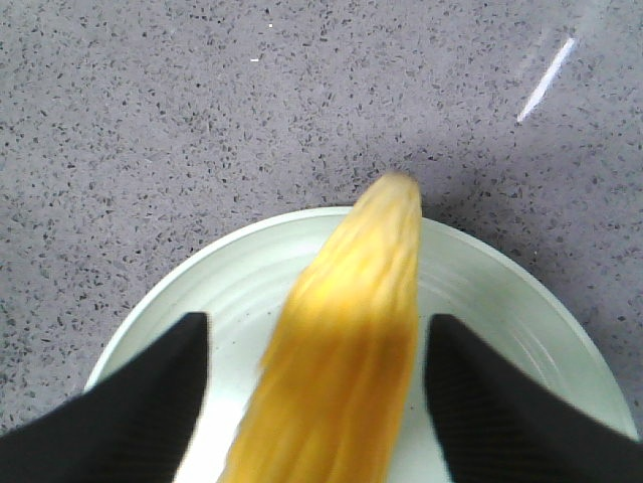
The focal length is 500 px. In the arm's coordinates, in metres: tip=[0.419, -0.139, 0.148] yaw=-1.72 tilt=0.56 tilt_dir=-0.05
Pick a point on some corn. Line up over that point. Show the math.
Corn: at (319, 423)
Going straight down, the gripper lands at: (321, 350)
Gap right in the image ≈ 0.000 m
Gap up in the image ≈ -0.016 m
Image right, in the arm's axes = (cos(yaw), sin(yaw)) = (cos(-1.72), sin(-1.72)) = (-0.149, -0.989)
Image up, in the arm's axes = (-sin(yaw), cos(yaw)) = (0.989, -0.149)
Move = gap right × image right + gap up × image up = 0.000 × (-0.149, -0.989) + (-0.016) × (0.989, -0.149) = (-0.016, 0.002) m
Goal = tip + move = (0.419, -0.139) + (-0.016, 0.002) = (0.403, -0.137) m
Length of the move = √((-0.016)² + 0.002²) = 0.016 m
Lined up before the move (within 0.02 m)? 0.016 < 0.02, so yes
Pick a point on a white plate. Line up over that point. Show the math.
White plate: at (237, 281)
Going straight down, the gripper lands at: (321, 350)
Gap right in the image ≈ -0.036 m
Gap up in the image ≈ 0.023 m
Image right, in the arm's axes = (cos(yaw), sin(yaw)) = (cos(-1.72), sin(-1.72)) = (-0.149, -0.989)
Image up, in the arm's axes = (-sin(yaw), cos(yaw)) = (0.989, -0.149)
Move = gap right × image right + gap up × image up = -0.036 × (-0.149, -0.989) + 0.023 × (0.989, -0.149) = (0.028, 0.032) m
Goal = tip + move = (0.419, -0.139) + (0.028, 0.032) = (0.447, -0.107) m
Length of the move = √(0.028² + 0.032²) = 0.043 m
Lined up before the move (within 0.02 m)? 0.043 ≥ 0.02, so no
